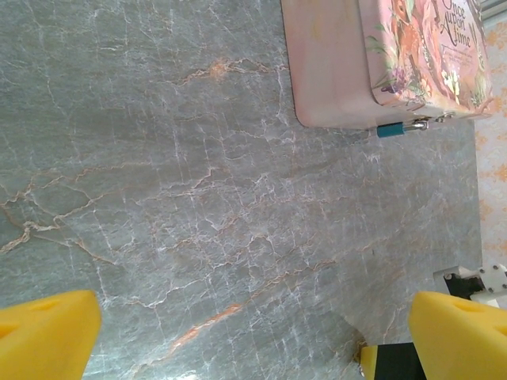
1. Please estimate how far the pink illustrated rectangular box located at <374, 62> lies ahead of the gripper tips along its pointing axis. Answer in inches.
6.1 in
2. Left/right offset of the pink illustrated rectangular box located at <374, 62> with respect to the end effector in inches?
3.1 in right
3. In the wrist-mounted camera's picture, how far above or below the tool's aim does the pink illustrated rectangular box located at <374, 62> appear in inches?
2.3 in up
